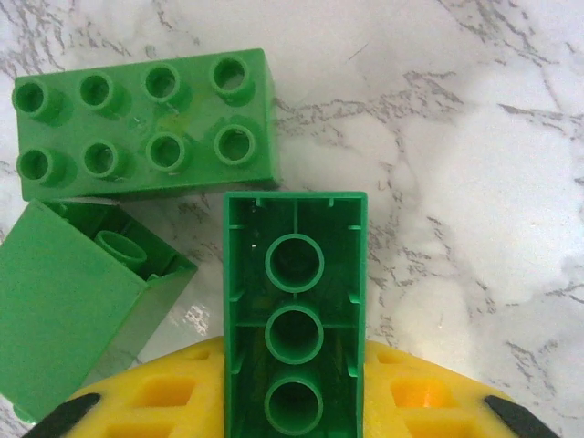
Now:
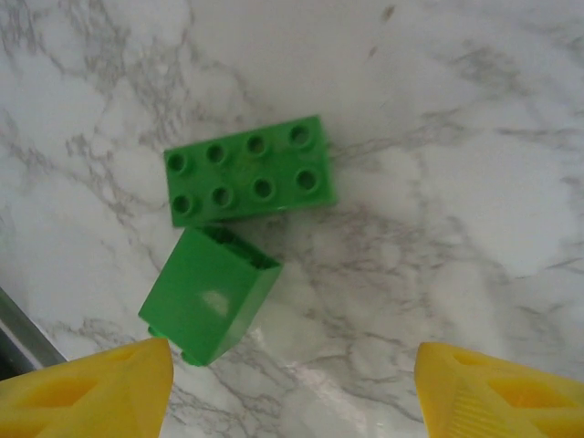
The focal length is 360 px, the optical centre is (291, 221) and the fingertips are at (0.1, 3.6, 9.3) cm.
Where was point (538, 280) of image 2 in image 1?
[532, 310]
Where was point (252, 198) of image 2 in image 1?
[148, 165]
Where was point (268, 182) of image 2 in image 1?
[176, 142]
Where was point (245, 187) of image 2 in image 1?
[138, 147]
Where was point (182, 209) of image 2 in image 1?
[37, 173]
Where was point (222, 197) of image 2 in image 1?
[101, 159]
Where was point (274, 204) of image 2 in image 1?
[182, 178]
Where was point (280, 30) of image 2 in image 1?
out of view
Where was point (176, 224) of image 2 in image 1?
[25, 195]
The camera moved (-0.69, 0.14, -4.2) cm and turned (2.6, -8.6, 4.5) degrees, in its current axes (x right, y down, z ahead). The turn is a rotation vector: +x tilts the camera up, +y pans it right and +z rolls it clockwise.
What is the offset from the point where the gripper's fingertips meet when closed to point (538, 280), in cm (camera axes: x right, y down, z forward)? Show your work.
Same point in image 1: (532, 310)
Lens distortion: small
Corrected for the turn = (532, 310) rotated by (-2.6, 8.6, -4.5) degrees = (632, 316)
Parallax in x = 632 - 538 = 94 px
Pixels from centre = 632 - 291 = 341 px
Depth = (focal length × move right - pixels from centre × move ahead) / parallax = (360 × (-0.69) - 341 × (-4.2)) / 94 = (-248.4 - (-1432.2)) / 94 = 1183.8 / 94 = 12.6 cm
Right of the camera ≈ 8.8 cm
Down from the camera ≈ 2.1 cm
Offset = (right, down, depth) - fingertips = (8.8, 2.1, 12.6) - (0.1, 3.6, 9.3) = (8.7, -1.5, 3.3) cm
Between the fingers? no
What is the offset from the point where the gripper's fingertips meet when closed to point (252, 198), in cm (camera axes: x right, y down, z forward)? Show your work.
Same point in image 1: (148, 165)
Lens distortion: small
Corrected for the turn = (148, 165) rotated by (-2.6, 8.6, -4.5) degrees = (205, 193)
Parallax in x = 205 - 252 = -47 px
Pixels from centre = 205 - 291 = -86 px
Depth = (focal length × move right - pixels from centre × move ahead) / parallax = (360 × (-0.69) - (-86) × (-4.2)) / (-47) = (-248.4 - 361.2) / (-47) = -609.6 / (-47) = 13.0 cm
Right of the camera = (x - centre x) × depth / focal length = (252 - 291) × 13.0 / 360 = -1.4 cm
Down from the camera = (y - centre y) × depth / focal length = (198 - 221) × 13.0 / 360 = -0.8 cm
Offset = (right, down, depth) - fingertips = (-1.4, -0.8, 13.0) - (0.1, 3.6, 9.3) = (-1.5, -4.4, 3.7) cm
Between the fingers? no
